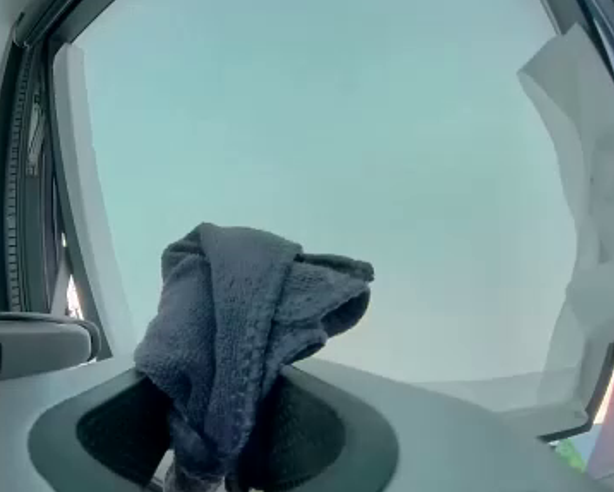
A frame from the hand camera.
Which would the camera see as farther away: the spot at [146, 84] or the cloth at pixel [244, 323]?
spot at [146, 84]

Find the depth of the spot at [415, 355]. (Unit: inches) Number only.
12.1

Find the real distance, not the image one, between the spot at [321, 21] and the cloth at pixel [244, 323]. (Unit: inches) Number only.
13.5

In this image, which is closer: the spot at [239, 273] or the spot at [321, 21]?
spot at [239, 273]

